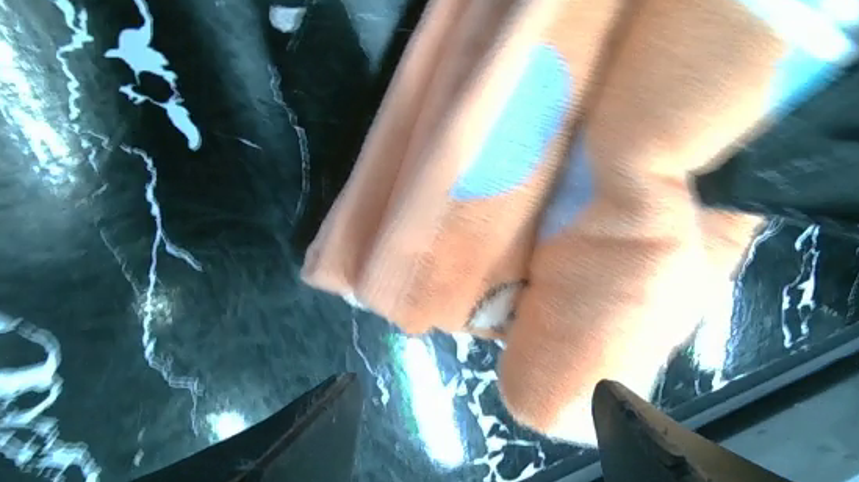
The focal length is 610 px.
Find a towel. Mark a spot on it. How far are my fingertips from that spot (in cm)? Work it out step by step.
Where the fingertips would meet: pixel (476, 393), depth ≈ 14.9 cm
Towel: pixel (581, 72), depth ≈ 14.6 cm
Ahead = object depth - fingertip depth = 14.6 - 14.9 = -0.3 cm
Right of the fingertips ≈ 2.5 cm
Down from the fingertips ≈ -7.7 cm
Total distance = sqrt(ahead^2 + right^2 + down^2) = sqrt((-0.3)^2 + 2.5^2 + (-7.7)^2) = 8.1 cm
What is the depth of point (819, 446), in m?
0.366
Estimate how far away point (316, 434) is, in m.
0.111
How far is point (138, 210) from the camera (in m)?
0.143
